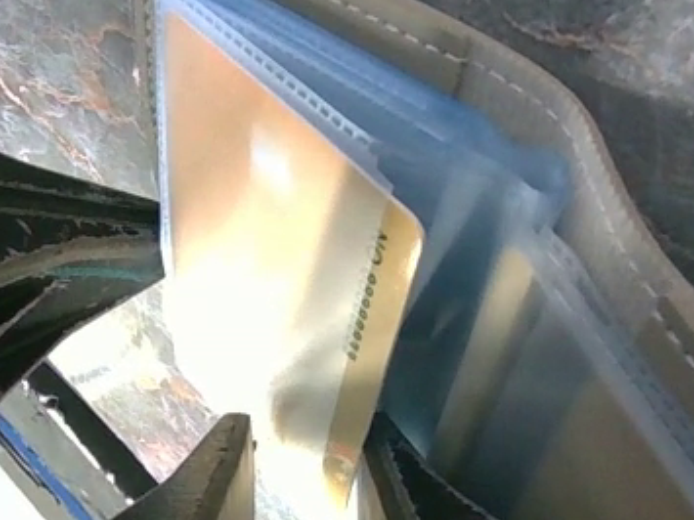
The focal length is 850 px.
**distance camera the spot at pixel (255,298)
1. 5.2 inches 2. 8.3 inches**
1.

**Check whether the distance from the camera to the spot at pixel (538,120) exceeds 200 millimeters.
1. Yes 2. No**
2.

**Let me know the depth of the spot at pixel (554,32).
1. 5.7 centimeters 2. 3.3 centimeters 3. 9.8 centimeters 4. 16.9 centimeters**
3.

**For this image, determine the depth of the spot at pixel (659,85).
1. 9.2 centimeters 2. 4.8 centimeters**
1.

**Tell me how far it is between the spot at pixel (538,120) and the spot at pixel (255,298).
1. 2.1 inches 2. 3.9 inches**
1.

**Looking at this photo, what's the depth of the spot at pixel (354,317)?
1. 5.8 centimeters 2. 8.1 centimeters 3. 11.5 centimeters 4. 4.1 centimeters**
3.

